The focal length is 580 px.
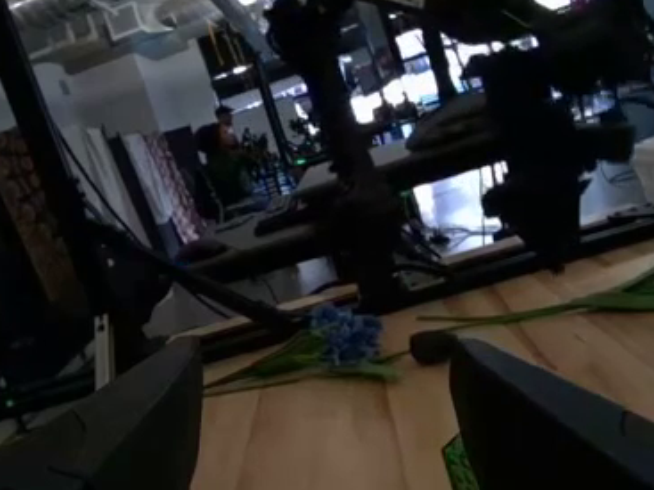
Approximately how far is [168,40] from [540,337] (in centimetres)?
504.4

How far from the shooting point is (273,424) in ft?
1.82

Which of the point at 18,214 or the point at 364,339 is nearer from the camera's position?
the point at 364,339

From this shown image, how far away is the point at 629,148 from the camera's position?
52.9 centimetres

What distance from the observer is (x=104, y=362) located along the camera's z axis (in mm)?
719

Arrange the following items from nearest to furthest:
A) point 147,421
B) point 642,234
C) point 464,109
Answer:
point 147,421, point 642,234, point 464,109

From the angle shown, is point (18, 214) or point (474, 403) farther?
point (18, 214)

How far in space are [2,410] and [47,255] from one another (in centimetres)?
294.2

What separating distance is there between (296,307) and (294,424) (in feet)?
1.05

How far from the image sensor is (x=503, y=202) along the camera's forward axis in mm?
519

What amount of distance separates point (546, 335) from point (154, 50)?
16.537ft

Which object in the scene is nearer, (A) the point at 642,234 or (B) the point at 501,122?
(B) the point at 501,122

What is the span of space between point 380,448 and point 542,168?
287 millimetres

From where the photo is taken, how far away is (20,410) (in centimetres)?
79.4

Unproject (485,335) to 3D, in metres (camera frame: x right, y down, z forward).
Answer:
(0.162, 0.094, 0.613)

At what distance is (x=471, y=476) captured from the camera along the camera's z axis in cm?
33.7

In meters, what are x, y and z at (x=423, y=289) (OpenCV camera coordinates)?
(0.123, 0.058, 0.763)

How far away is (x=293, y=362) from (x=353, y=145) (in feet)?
0.90

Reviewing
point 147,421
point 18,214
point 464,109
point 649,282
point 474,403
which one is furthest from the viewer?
point 18,214

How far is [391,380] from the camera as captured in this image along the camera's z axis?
0.58m

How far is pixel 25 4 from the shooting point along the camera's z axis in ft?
13.52

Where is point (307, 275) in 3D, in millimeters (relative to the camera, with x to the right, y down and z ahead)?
(-39, 58, 1112)

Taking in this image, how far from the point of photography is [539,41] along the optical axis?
0.52 meters
